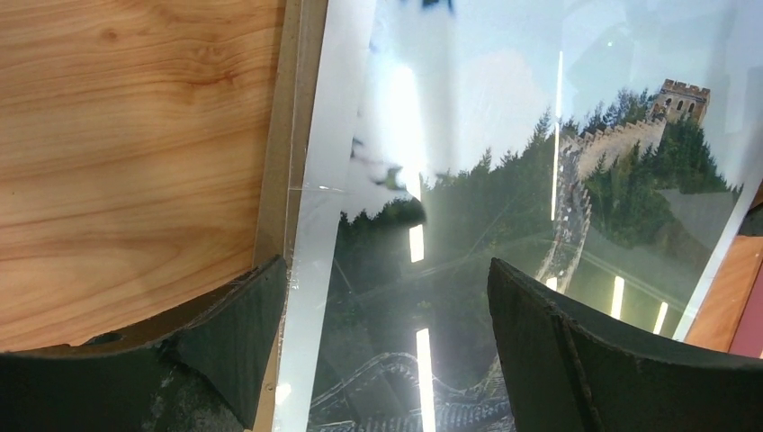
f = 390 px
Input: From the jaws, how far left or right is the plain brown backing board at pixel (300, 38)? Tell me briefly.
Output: 2.8 cm to the left, more or less.
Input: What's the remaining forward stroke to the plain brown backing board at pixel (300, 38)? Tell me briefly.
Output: 4.7 cm.
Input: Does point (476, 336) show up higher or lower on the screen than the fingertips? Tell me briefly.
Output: Point (476, 336) is lower in the picture.
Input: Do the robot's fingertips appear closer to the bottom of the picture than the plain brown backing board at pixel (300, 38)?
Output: Yes.
